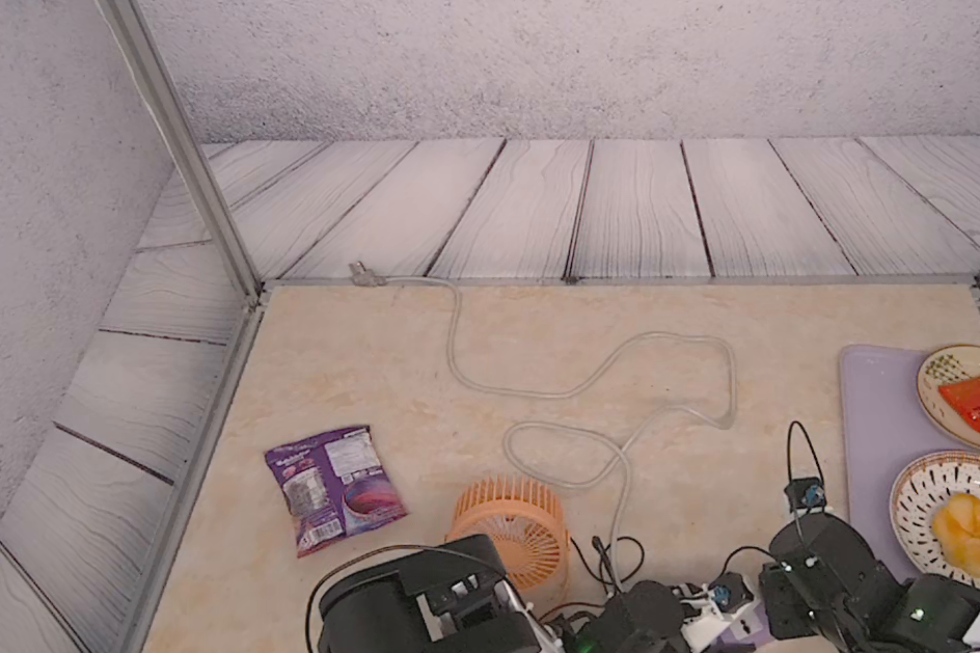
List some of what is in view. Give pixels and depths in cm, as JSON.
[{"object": "grey power strip cord", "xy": [544, 445], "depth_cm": 104.5}, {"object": "purple snack bag", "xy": [337, 485], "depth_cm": 96.9}]
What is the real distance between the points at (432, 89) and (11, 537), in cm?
68.2
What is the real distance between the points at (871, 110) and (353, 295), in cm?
80.3
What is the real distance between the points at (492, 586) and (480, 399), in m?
0.546
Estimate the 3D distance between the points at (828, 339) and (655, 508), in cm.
39.1
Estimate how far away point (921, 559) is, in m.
0.921
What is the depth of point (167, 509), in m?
1.041
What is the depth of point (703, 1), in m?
0.937
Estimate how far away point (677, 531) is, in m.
0.963
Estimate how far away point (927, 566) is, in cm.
91.0
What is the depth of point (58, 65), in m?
0.829
